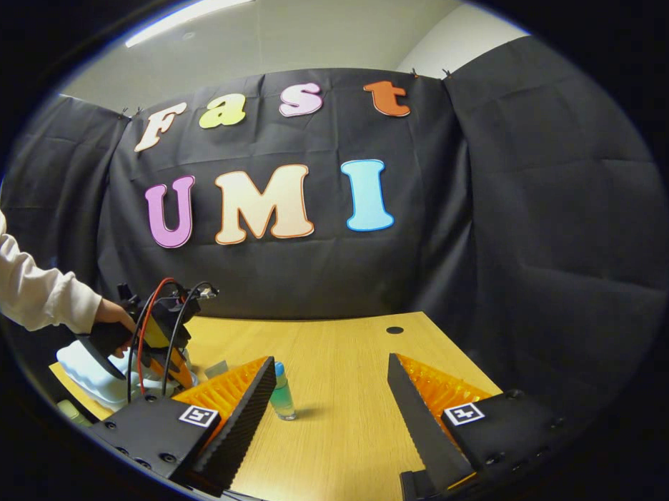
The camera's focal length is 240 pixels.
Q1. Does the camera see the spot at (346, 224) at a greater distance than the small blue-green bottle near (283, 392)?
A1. yes

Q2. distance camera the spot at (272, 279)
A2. 80.7 centimetres

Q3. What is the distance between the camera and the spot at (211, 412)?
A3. 6.1 centimetres

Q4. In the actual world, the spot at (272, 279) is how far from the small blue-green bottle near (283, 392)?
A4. 56.9 centimetres

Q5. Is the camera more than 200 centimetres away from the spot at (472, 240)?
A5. no

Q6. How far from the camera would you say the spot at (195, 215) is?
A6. 78.6 centimetres

